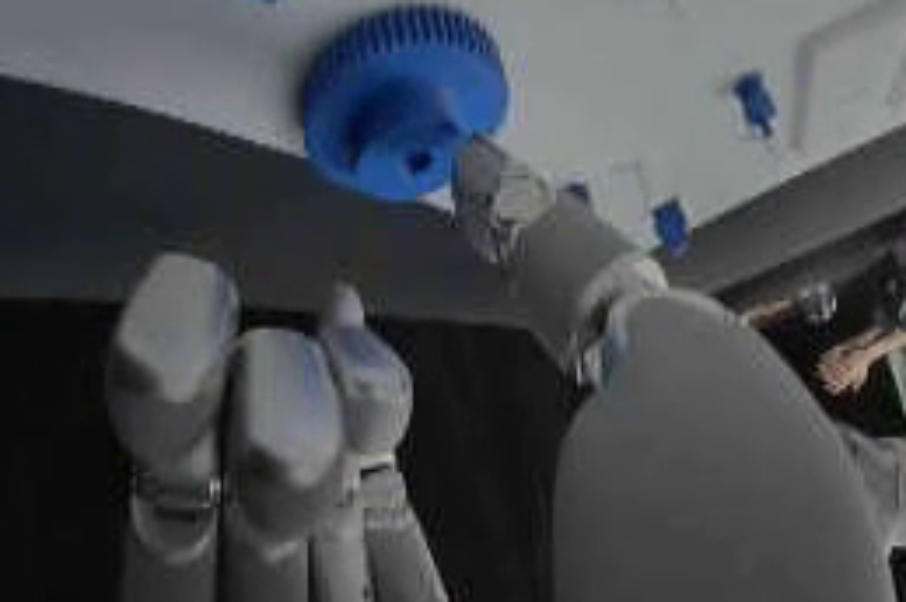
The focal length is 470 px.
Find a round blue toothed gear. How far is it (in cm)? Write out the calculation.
Position in the image: (386, 103)
Endpoints: (328, 177), (473, 21)
Apparent size = sqrt((473 - 328)^2 + (177 - 21)^2) = 213 px
Actual size ≈ 5.3 cm
Depth = focal length * actual size / apparent size = 470 * 5.3 / 213 = 11.7 cm
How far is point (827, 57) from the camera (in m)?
0.14
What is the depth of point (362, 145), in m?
0.12
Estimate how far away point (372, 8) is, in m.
0.10
